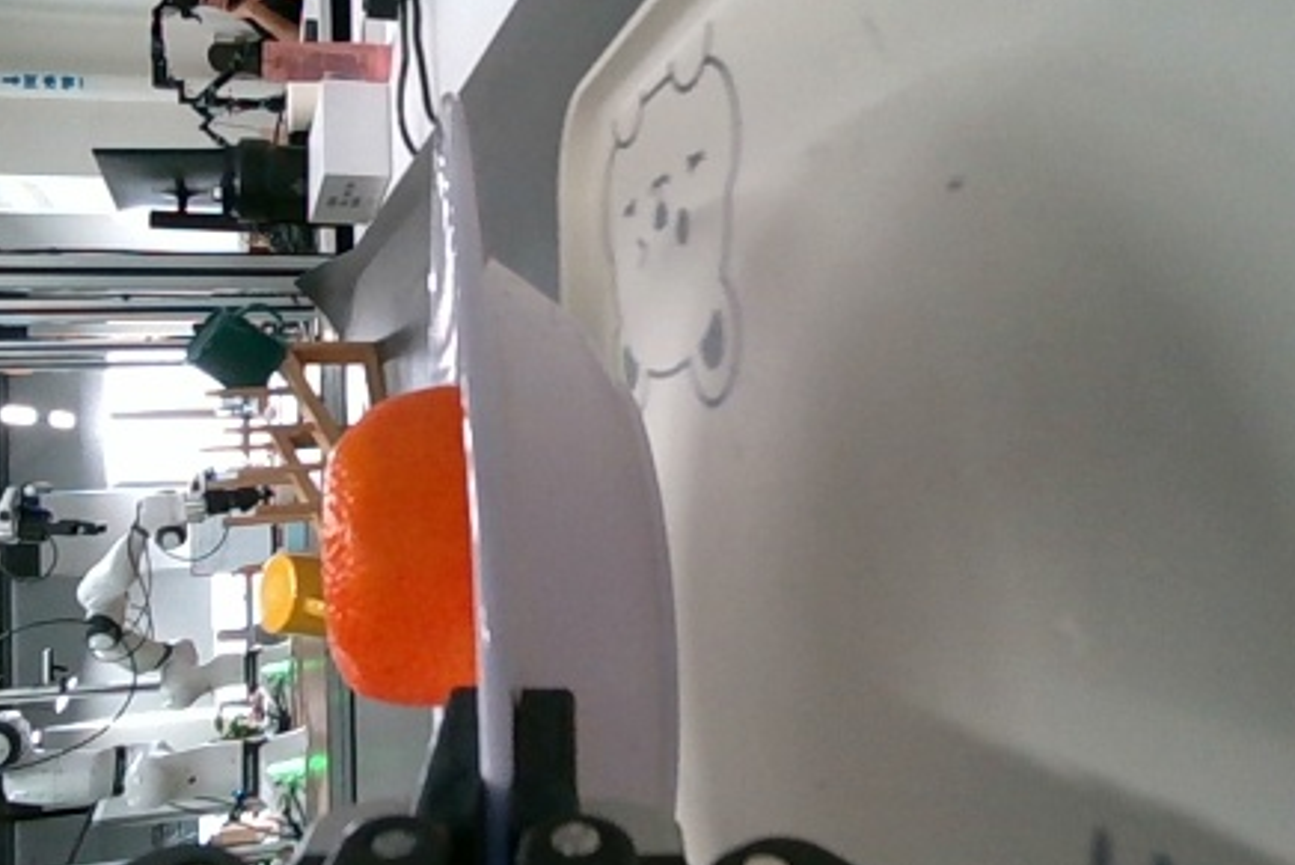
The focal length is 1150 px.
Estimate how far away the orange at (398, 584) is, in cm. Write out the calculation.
Actual span ≈ 5.7 cm
Edges: (387, 400), (406, 706)
Apparent span = √((406 − 387)² + (706 − 400)²) = 307 px
Distance from the camera = focal length × actual span / apparent span = 1150 × 5.7 / 307 = 21.4 cm
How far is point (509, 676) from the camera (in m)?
0.149
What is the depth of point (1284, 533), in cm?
13.2
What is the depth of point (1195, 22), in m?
0.145
